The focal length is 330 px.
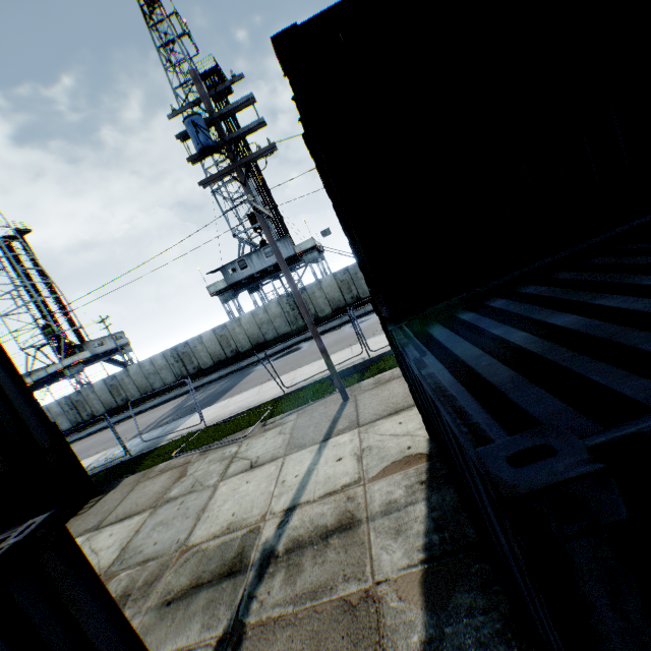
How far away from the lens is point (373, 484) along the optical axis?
5852 mm

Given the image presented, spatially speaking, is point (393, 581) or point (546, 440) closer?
point (546, 440)

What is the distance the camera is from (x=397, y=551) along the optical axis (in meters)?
4.40

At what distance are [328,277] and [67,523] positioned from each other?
2022 centimetres

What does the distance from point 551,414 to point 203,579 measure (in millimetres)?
6429

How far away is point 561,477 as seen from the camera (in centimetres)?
91

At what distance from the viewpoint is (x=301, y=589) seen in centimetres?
449

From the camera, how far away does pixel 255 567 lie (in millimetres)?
5234

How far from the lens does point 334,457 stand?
726cm

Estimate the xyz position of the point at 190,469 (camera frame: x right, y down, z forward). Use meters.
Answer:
(-4.20, 4.48, 10.14)

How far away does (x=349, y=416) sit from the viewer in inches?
347

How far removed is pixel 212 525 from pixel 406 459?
4313mm

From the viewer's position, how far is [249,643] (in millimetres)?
4094

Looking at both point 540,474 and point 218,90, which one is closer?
point 540,474

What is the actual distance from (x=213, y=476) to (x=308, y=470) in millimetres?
3407

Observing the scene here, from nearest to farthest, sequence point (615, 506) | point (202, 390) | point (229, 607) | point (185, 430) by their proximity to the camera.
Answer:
point (615, 506) → point (229, 607) → point (185, 430) → point (202, 390)

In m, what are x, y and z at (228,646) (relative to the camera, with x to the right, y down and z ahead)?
(-1.25, 4.12, 4.18)

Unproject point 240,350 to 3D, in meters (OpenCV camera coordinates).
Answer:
(-7.11, 2.09, 27.25)

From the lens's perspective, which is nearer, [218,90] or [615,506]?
[615,506]

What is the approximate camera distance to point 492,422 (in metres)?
1.26

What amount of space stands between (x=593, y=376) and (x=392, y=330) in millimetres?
1855

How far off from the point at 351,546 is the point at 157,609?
3439 mm

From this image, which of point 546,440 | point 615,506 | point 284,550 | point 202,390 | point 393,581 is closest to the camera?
point 615,506
